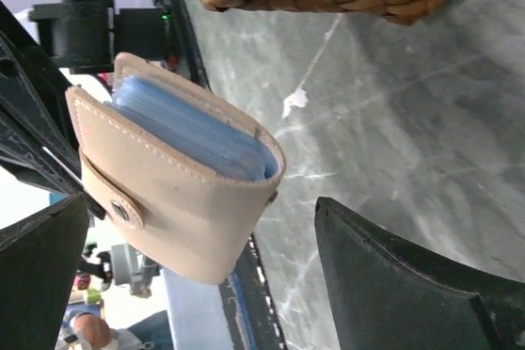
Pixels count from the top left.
To fit around the card holder at pixel [183, 210], the fingers should spread 7.5 cm.
